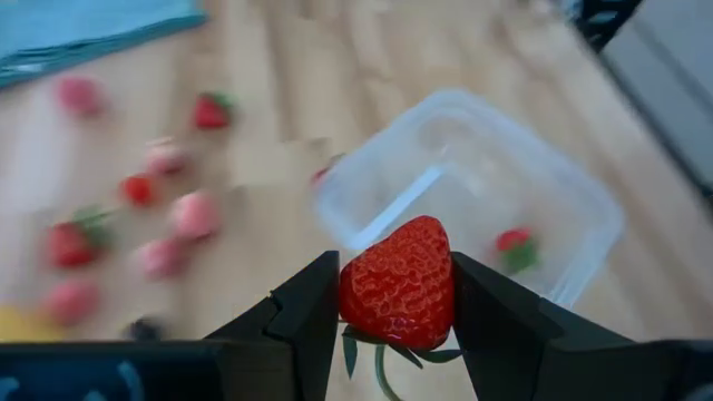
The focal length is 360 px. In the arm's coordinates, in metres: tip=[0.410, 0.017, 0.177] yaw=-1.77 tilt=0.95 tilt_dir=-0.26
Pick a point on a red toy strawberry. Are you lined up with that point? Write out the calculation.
Red toy strawberry: at (398, 284)
Spot straight below the gripper: (392, 266)
Error right in the image ≈ -0.002 m
Error up in the image ≈ -0.012 m
Image right, in the arm's axes = (cos(yaw), sin(yaw)) = (cos(-1.77), sin(-1.77)) = (-0.198, -0.980)
Image up, in the arm's axes = (-sin(yaw), cos(yaw)) = (0.980, -0.198)
Move = error right × image right + error up × image up = -0.002 × (-0.198, -0.980) + (-0.012) × (0.980, -0.198) = (-0.011, 0.004) m
Goal = tip + move = (0.410, 0.017) + (-0.011, 0.004) = (0.399, 0.021) m
Distance to move = √((-0.011)² + 0.004²) = 0.012 m
Lined up (within 0.02 m)? 0.012 < 0.02, so yes
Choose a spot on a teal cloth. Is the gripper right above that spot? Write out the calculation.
Teal cloth: at (89, 28)
Spot straight below the gripper: (392, 266)
Error right in the image ≈ -0.276 m
Error up in the image ≈ 0.308 m
Image right, in the arm's axes = (cos(yaw), sin(yaw)) = (cos(-1.77), sin(-1.77)) = (-0.198, -0.980)
Image up, in the arm's axes = (-sin(yaw), cos(yaw)) = (0.980, -0.198)
Move = error right × image right + error up × image up = -0.276 × (-0.198, -0.980) + 0.308 × (0.980, -0.198) = (0.356, 0.209) m
Goal = tip + move = (0.410, 0.017) + (0.356, 0.209) = (0.766, 0.226) m
Distance to move = √(0.356² + 0.209²) = 0.413 m
Lined up (within 0.02 m)? 0.413 ≥ 0.02, so no
